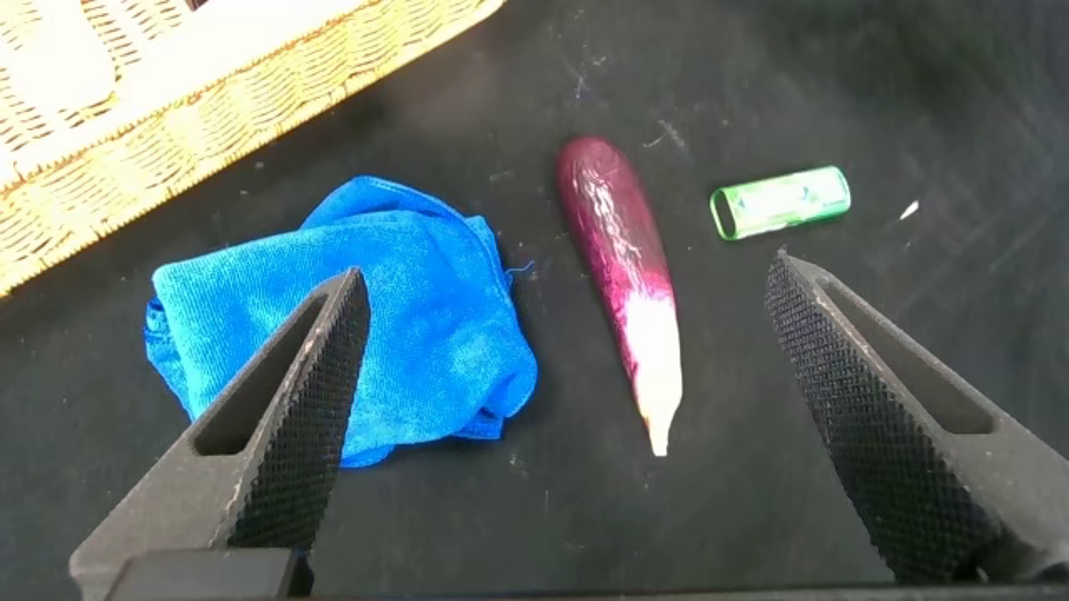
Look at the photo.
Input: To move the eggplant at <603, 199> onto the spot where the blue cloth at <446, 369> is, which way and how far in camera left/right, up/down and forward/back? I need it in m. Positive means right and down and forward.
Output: -0.075, +0.082, -0.045
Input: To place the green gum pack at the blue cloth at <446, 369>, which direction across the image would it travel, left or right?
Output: left
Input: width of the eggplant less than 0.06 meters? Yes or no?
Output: Yes
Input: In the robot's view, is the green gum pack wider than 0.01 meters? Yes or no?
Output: Yes
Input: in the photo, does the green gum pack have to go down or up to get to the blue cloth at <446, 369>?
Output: down
